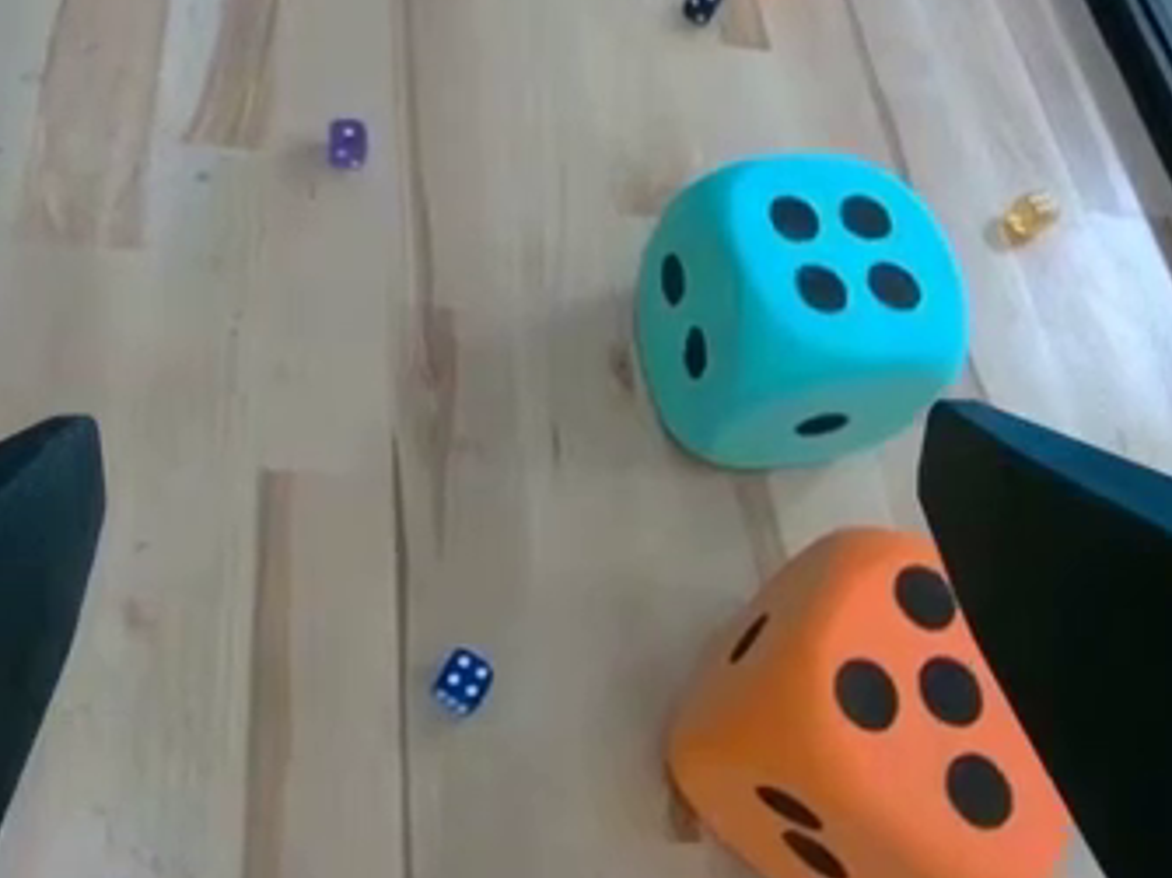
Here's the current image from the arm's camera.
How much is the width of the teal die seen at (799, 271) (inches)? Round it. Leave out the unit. 4
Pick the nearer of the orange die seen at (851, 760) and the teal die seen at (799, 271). orange die
